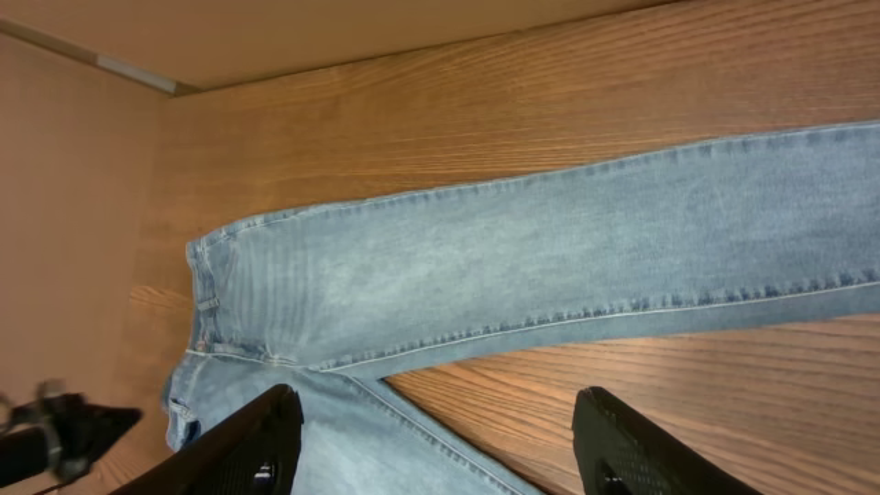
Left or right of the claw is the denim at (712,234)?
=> Pretty sure it's right.
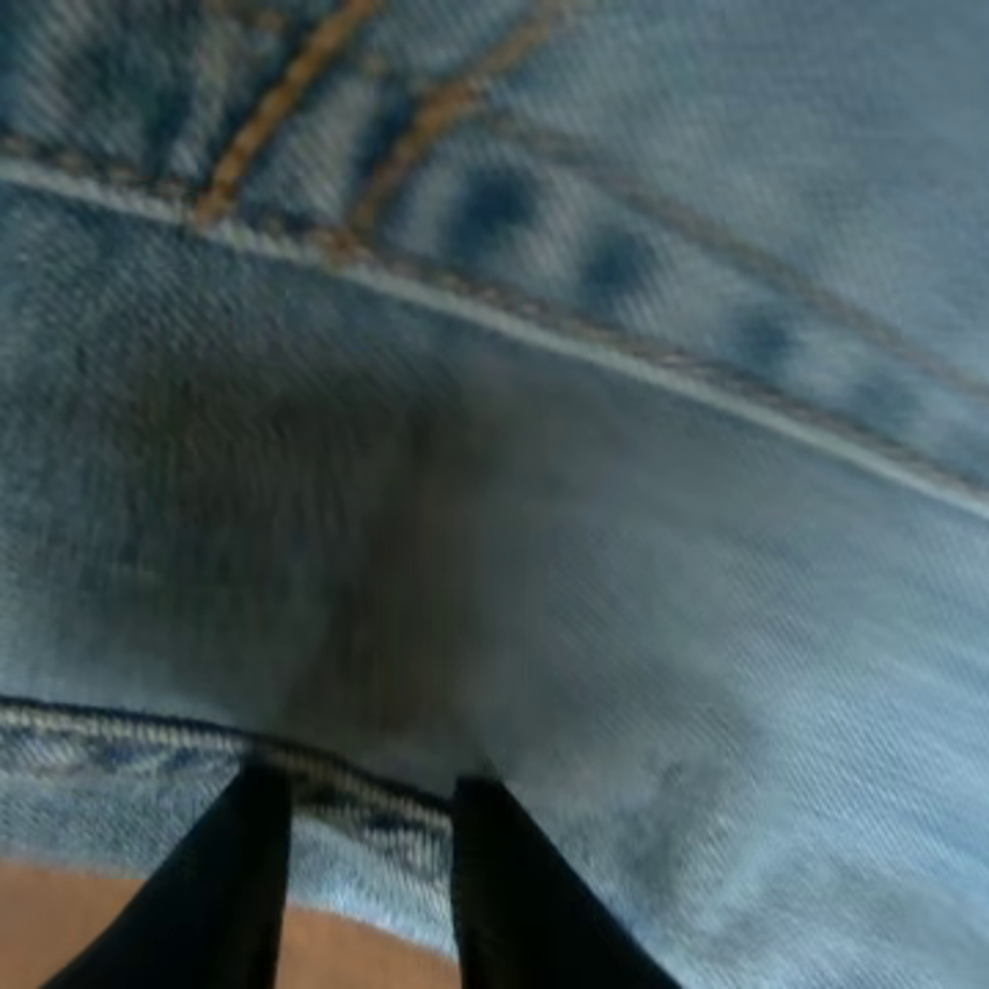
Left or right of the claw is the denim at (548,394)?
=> Pretty sure it's right.
